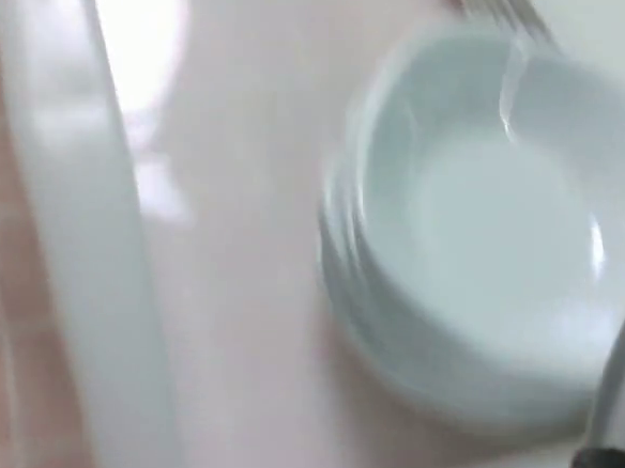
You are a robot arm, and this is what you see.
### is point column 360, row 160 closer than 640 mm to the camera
yep

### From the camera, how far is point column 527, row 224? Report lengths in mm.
roughly 350 mm

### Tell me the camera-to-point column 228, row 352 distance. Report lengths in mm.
roughly 386 mm

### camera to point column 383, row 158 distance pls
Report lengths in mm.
roughly 346 mm

